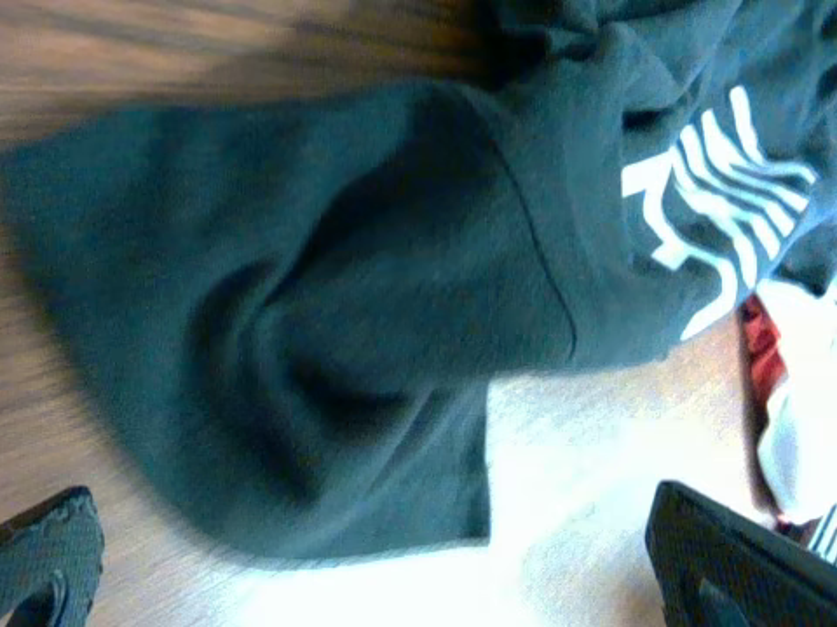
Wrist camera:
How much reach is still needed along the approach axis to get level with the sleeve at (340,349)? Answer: ~5.3 cm
